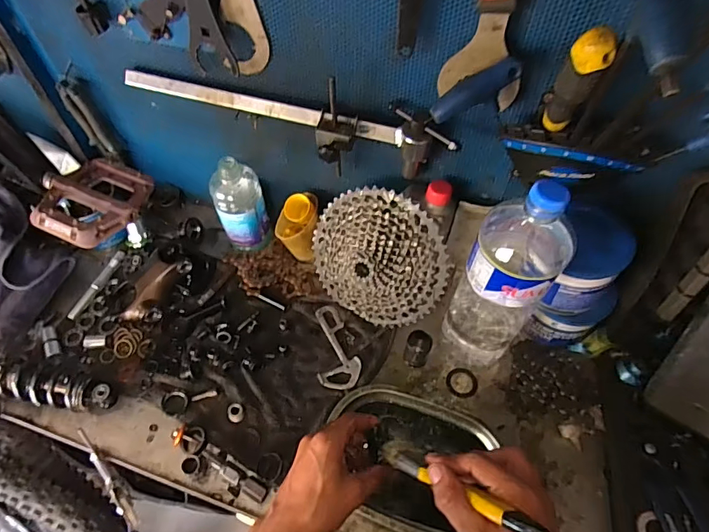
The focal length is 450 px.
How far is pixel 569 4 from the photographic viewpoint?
403 millimetres

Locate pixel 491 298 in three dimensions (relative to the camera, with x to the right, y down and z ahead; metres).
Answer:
(0.141, 0.033, 0.484)

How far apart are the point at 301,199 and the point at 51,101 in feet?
1.38

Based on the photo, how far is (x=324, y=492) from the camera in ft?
1.36

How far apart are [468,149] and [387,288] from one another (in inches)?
7.92

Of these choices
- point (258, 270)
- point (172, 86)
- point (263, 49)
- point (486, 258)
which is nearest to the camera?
point (486, 258)

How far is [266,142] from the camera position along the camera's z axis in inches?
26.69

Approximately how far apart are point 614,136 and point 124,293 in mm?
654

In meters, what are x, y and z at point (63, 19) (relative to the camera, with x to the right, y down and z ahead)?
(-0.371, -0.312, 0.548)

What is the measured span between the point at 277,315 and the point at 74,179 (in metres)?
0.32

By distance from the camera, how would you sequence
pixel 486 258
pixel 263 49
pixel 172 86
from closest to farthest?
pixel 486 258, pixel 263 49, pixel 172 86

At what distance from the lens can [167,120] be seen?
0.65 metres

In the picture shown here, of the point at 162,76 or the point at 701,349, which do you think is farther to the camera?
the point at 162,76

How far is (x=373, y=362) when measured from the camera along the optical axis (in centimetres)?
63.5

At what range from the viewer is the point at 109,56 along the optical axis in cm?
57.0

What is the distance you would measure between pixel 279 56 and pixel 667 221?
460 millimetres

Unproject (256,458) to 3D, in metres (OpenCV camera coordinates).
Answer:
(-0.123, 0.240, 0.557)

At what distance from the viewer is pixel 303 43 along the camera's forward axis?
0.50m

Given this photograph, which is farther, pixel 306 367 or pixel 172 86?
pixel 306 367

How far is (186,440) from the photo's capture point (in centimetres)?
56.9

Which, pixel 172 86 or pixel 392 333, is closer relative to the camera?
pixel 172 86

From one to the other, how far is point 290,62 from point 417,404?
44.6 centimetres

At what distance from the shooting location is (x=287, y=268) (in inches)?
27.76
